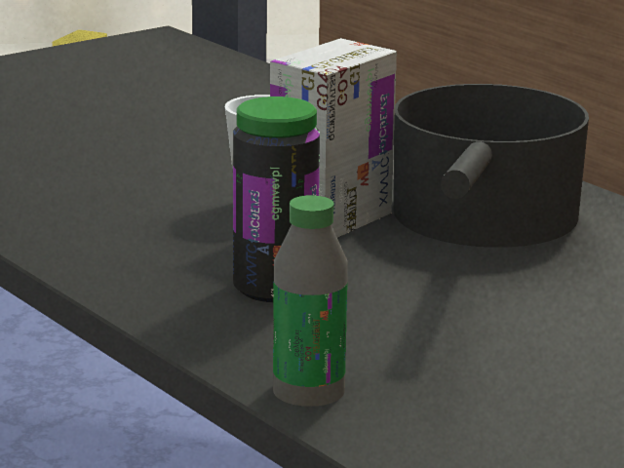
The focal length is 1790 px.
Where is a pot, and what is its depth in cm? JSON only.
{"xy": [513, 175], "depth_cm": 150.3}
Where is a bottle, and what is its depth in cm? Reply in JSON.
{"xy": [310, 307], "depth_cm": 121.8}
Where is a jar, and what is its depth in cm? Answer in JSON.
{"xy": [269, 183], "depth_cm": 136.9}
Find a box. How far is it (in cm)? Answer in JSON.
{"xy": [347, 123], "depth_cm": 151.2}
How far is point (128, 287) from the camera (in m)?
1.436
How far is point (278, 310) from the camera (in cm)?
123.2
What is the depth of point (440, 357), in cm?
132.2
